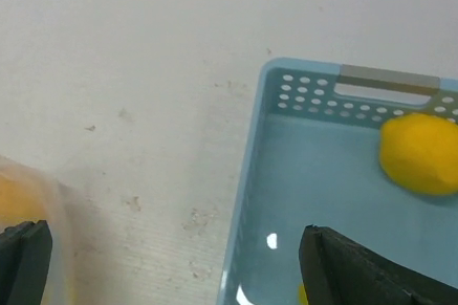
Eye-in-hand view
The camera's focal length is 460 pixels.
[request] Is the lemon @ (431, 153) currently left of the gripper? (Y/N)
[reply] N
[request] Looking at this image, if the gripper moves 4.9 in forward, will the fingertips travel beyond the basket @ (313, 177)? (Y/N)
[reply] N
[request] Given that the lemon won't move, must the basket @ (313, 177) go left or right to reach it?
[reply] right
